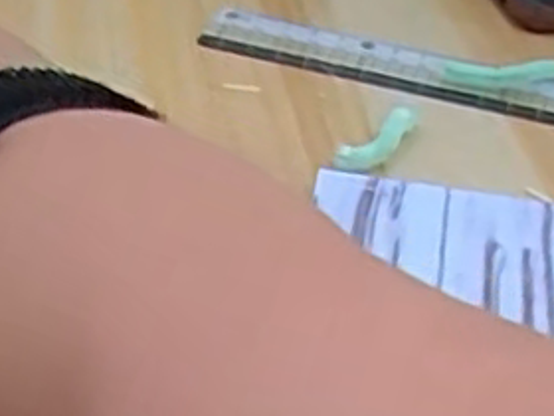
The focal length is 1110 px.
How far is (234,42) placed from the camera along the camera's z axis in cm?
38.0

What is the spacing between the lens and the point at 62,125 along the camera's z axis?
193 millimetres

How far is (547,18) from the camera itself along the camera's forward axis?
409mm

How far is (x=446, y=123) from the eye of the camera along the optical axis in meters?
0.358

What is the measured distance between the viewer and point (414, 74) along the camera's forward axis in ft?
1.236

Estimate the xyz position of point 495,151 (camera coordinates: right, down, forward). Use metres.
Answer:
(0.071, -0.018, 0.354)

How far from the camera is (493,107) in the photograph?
1.187 ft

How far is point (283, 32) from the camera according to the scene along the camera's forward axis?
38.6cm

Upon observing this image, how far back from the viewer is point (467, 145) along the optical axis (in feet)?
1.168

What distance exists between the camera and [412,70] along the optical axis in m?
0.378

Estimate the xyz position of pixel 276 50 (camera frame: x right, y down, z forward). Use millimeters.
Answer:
(0, -53, 377)
